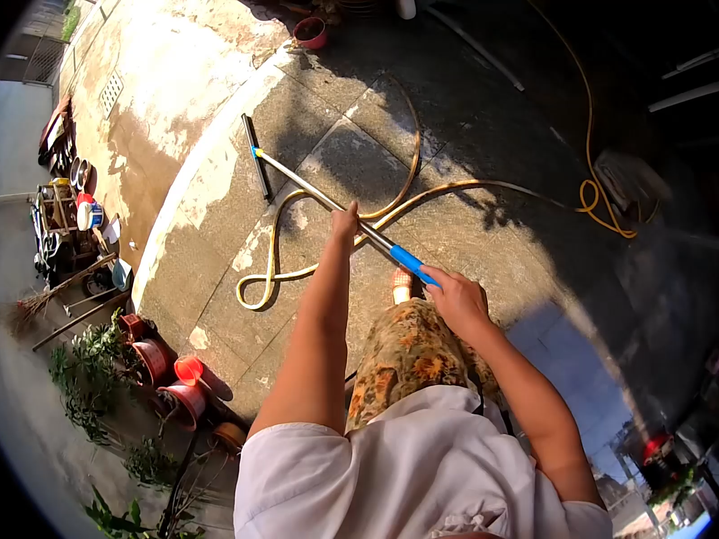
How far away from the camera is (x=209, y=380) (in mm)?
1686

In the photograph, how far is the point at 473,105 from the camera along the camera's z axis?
1026 mm

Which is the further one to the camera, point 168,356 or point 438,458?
point 168,356

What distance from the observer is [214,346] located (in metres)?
1.612

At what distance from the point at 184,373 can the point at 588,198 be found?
2647 millimetres

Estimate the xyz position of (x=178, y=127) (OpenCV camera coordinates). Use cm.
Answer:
(-127.8, -95.2, 141.9)

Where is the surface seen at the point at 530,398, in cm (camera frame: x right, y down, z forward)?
(23.8, 18.8, 30.6)

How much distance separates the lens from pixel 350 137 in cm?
117.6

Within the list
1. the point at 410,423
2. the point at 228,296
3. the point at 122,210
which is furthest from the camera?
the point at 122,210

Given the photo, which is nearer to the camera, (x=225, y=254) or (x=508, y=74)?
(x=508, y=74)

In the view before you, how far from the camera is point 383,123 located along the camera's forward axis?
113.3 cm

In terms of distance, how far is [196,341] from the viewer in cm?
160.4

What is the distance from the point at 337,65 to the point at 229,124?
26.70 inches

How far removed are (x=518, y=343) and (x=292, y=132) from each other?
5.348 ft

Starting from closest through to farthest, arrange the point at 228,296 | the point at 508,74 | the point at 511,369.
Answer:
1. the point at 511,369
2. the point at 508,74
3. the point at 228,296

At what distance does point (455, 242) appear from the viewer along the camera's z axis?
1221 mm

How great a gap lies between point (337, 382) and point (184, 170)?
1716 mm

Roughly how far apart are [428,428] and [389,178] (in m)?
1.101

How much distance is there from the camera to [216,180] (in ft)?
4.427

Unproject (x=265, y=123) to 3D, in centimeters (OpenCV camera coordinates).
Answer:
(-50.0, -74.6, 122.4)

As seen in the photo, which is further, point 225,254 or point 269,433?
point 225,254

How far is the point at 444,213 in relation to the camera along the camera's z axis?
1190mm

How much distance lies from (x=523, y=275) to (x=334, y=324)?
115.4 centimetres
